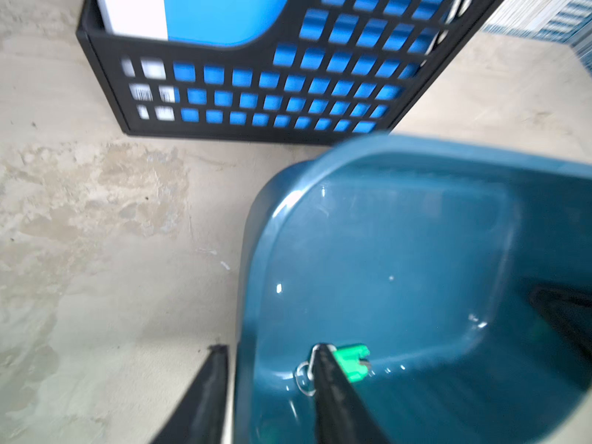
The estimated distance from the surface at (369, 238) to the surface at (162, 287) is 15.1 cm.
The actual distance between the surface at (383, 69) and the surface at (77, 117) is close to 26.1 cm.
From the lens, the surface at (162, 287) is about 17.9 cm away.
